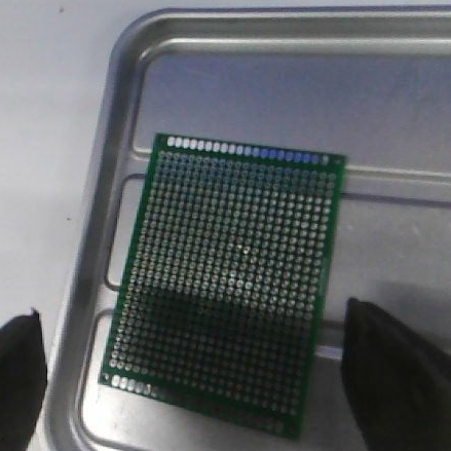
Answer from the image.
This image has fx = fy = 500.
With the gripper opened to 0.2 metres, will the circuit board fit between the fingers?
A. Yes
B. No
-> A. Yes
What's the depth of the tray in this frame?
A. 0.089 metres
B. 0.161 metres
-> B. 0.161 metres
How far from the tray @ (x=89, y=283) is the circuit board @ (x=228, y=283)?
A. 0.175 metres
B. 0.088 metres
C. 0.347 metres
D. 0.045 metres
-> D. 0.045 metres
